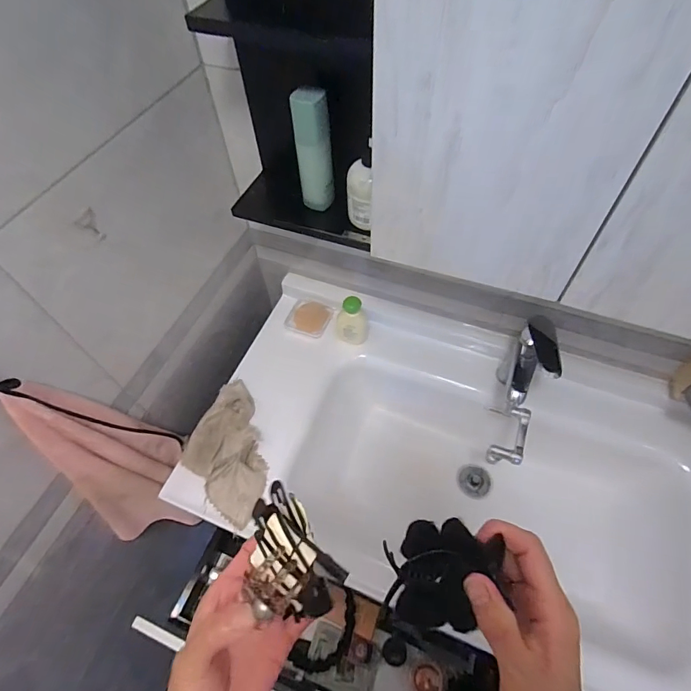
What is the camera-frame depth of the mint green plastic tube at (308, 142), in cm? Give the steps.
Edges: (306, 87), (322, 212)
Real size parallel to the image plane ≈ 17.3 cm
Apparent size = √((322 − 306)² + (212 − 87)²) = 126 px
Focal length ≈ 420 px
Distance = focal length × real size ÷ apparent size = 420 × 17.3 ÷ 126 = 57.7 cm
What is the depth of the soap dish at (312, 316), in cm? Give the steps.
Edges: (292, 309), (327, 325)
Real size parallel to the image plane ≈ 8.2 cm
Apparent size = √((327 − 292)² + (325 − 309)²) = 38 px
Distance = focal length × real size ÷ apparent size = 420 × 8.2 ÷ 38 = 90.6 cm
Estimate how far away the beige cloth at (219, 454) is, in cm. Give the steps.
Edges: (238, 379), (238, 530)
Real size parallel to the image plane ≈ 26.1 cm
Apparent size = 530 − 379 = 151 px
Distance = focal length × real size ÷ apparent size = 420 × 26.1 ÷ 151 = 72.6 cm
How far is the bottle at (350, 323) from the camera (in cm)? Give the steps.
Edges: (352, 295), (352, 345)
Real size parallel to the image plane ≈ 9.7 cm
Apparent size = 345 − 295 = 50 px
Distance = focal length × real size ÷ apparent size = 420 × 9.7 ÷ 50 = 81.5 cm
